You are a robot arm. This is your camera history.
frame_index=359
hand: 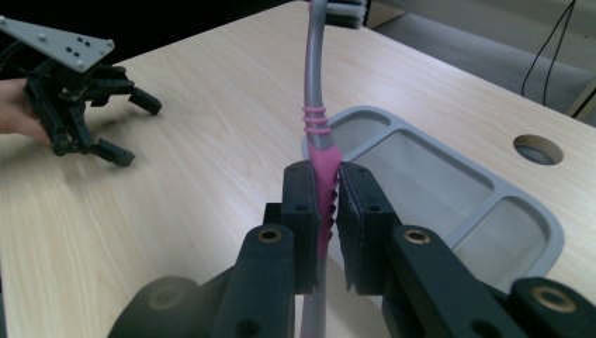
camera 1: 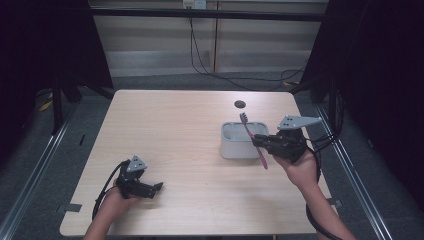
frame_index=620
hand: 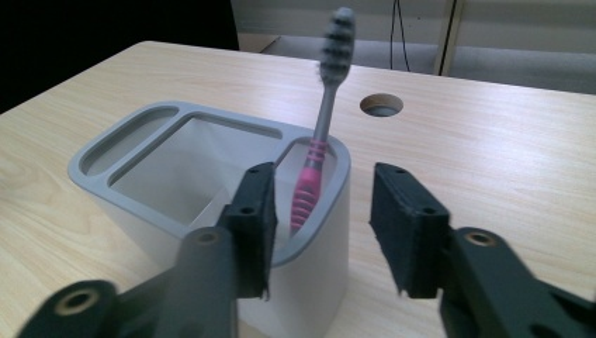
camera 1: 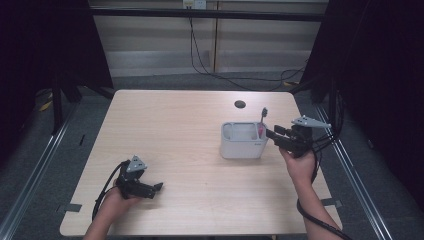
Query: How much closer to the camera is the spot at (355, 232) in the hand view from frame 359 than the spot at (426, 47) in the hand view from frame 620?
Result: 125.4 centimetres.
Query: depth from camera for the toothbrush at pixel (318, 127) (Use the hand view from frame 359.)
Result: 9.7 centimetres.
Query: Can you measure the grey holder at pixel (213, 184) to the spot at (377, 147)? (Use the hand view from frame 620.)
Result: 16.4 centimetres.
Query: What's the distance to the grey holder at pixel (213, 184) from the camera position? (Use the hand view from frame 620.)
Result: 24.1 centimetres.
